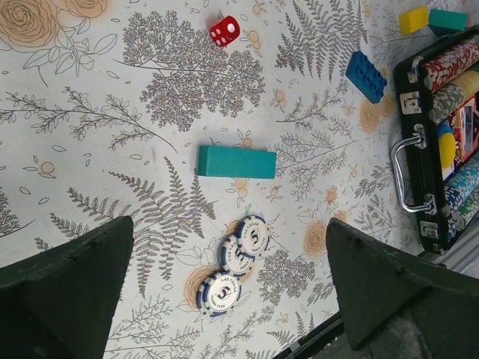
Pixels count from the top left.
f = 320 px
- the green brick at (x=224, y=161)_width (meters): 0.025
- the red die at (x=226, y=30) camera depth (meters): 0.255
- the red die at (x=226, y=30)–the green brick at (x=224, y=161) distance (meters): 0.104
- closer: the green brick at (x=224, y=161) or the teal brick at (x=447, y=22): green brick
